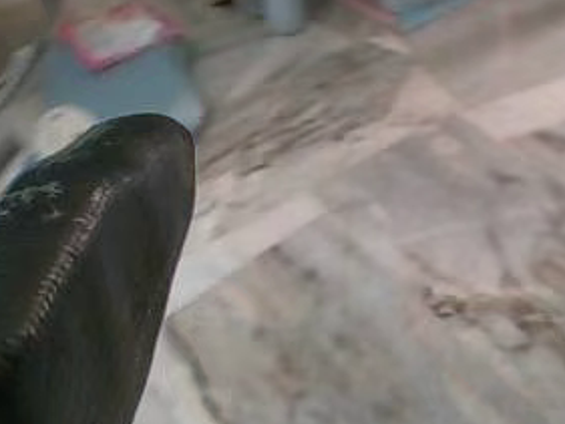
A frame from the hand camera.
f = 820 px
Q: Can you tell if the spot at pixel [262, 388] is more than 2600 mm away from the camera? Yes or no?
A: no
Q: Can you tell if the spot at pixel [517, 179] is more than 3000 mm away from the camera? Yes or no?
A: no
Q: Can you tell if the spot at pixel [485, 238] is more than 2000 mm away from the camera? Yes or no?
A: no
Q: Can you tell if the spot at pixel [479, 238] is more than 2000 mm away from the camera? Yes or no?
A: no
